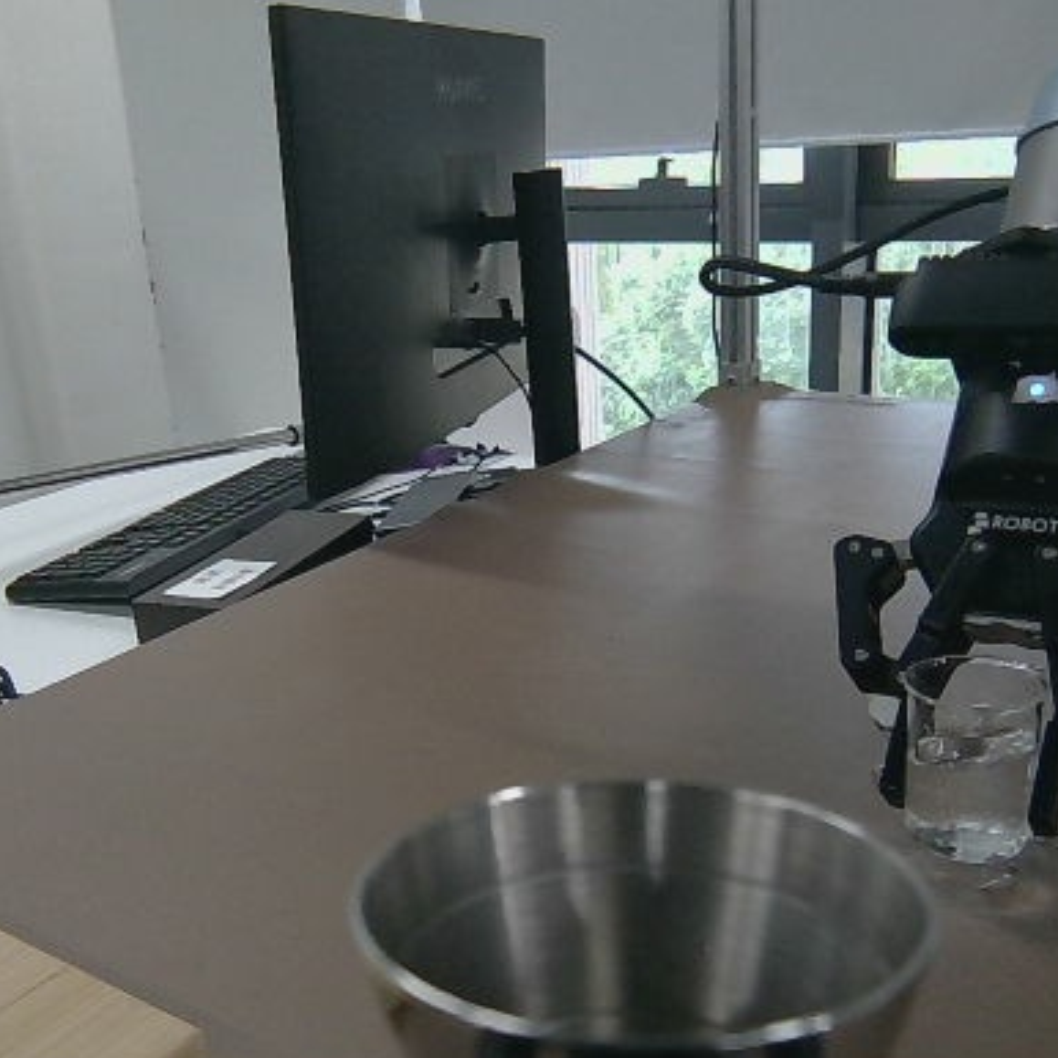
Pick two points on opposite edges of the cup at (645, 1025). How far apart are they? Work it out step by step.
True span ≈ 8.3 cm
Opposite edges: (393, 1025), (897, 1025)
Apparent span = 897 - 393 = 504 px
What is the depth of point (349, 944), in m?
0.46
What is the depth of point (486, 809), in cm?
25.9
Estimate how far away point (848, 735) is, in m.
0.58
